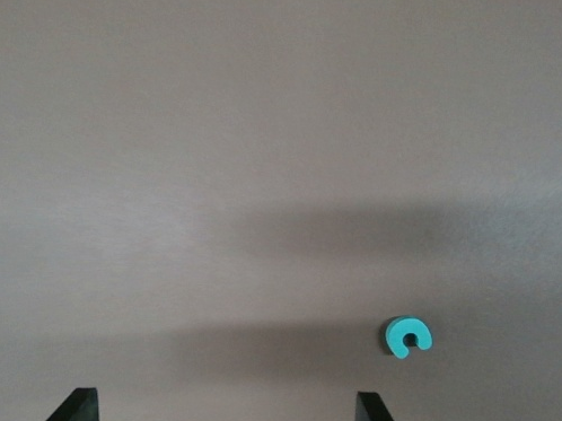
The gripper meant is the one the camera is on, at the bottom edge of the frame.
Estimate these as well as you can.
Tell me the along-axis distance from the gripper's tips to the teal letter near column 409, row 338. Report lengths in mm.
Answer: Measured along the approach axis, the fingertips are short of the teal letter near column 409, row 338 by 87 mm.
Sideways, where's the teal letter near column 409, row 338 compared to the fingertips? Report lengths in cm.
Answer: In the left-right direction, the teal letter near column 409, row 338 is displaced from the claw by 9.9 cm right.
